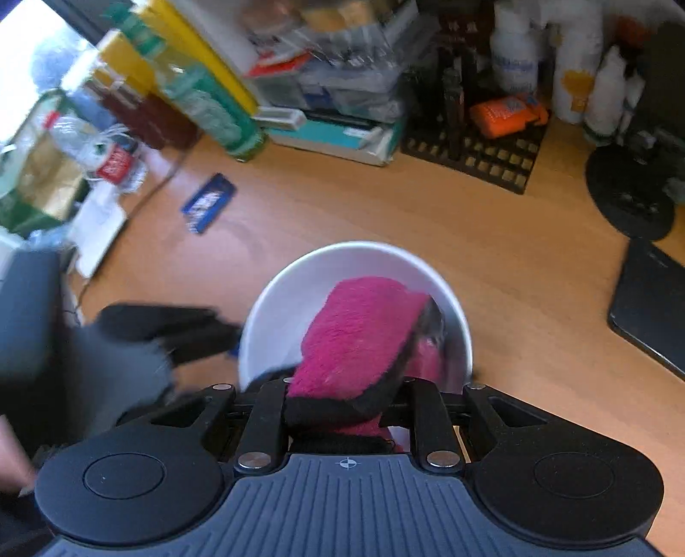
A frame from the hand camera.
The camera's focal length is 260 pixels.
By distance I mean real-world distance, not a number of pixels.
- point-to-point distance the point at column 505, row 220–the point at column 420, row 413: 0.16 m
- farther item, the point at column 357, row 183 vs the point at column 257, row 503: the point at column 357, row 183
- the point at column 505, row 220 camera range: 0.17 m
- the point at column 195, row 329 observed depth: 0.16 m
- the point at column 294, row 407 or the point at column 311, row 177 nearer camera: the point at column 294, row 407
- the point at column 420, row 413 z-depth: 0.07 m
